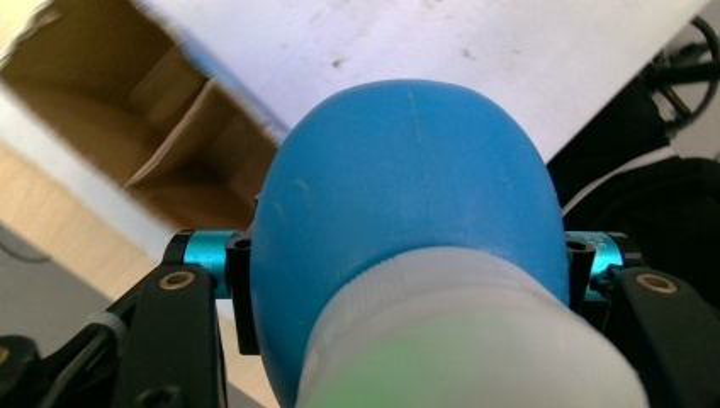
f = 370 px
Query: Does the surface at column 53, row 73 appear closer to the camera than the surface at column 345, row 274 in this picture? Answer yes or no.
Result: No.
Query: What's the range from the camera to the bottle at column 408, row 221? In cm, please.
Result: Roughly 8.0 centimetres.
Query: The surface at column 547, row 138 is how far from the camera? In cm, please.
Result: Roughly 43.5 centimetres.
